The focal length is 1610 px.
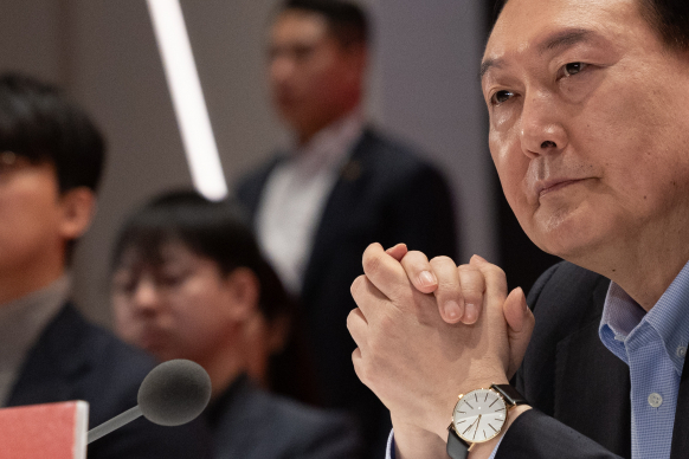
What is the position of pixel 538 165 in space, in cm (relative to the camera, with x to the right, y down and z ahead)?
(19, -6, 155)

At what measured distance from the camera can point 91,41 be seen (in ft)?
18.8

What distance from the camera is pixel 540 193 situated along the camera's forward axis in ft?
5.08

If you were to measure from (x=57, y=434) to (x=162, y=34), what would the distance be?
4117 millimetres

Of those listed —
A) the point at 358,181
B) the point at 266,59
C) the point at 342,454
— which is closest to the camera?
the point at 342,454

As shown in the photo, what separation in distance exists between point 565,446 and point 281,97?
309 cm

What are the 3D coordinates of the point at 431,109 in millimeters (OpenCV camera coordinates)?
(264, -364, 4860)

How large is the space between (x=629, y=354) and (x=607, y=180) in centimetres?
20

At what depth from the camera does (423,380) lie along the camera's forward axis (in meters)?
1.54

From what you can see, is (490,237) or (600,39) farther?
(490,237)

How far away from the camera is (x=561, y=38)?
1520 mm

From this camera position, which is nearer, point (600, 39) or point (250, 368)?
point (600, 39)

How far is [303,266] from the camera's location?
4.24 metres

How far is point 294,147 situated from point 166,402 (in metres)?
3.06

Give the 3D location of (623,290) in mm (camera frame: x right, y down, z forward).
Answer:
(285, 63, 1637)

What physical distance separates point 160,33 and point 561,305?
152 inches

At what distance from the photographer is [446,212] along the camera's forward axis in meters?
4.19

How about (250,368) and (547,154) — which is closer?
(547,154)

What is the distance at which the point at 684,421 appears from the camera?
148 centimetres

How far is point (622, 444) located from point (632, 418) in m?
0.03

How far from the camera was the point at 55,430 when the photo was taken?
1435 millimetres

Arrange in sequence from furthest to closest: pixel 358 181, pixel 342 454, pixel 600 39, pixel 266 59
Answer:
pixel 266 59, pixel 358 181, pixel 342 454, pixel 600 39

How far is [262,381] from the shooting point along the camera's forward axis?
3.43 meters
